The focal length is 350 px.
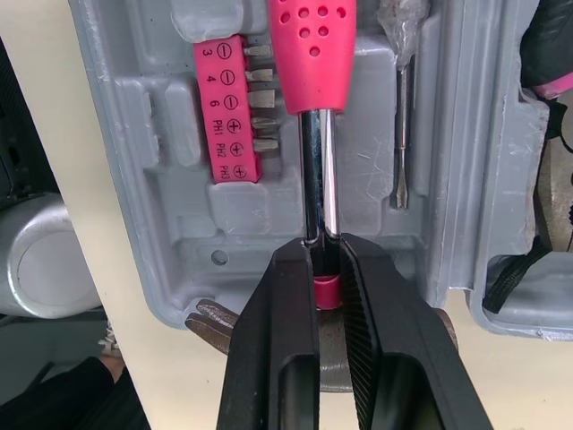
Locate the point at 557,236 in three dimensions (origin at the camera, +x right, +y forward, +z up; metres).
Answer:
(0.089, 0.118, -0.007)

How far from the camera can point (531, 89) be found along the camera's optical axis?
106 mm

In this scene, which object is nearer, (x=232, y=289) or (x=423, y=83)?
(x=423, y=83)

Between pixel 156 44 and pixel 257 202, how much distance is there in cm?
6.3

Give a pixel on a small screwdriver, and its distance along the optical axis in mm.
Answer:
[403,124], 113 mm

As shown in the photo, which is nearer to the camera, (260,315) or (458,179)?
(260,315)

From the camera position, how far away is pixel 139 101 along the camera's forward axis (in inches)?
4.64

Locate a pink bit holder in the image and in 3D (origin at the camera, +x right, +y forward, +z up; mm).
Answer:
(235, 116), at (-18, 114, 32)

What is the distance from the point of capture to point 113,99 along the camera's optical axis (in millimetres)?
115

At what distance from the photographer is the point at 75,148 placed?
14.2 cm

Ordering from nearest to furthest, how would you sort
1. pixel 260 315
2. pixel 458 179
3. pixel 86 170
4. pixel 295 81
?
pixel 260 315, pixel 295 81, pixel 458 179, pixel 86 170

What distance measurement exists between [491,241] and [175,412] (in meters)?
0.18

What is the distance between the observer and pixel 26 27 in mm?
128

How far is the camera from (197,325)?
13.6 centimetres

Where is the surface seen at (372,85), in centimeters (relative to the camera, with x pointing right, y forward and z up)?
(2.4, 10.6, 3.9)

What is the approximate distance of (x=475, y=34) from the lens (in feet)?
0.32

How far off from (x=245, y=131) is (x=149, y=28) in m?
0.05

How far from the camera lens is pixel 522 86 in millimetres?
106
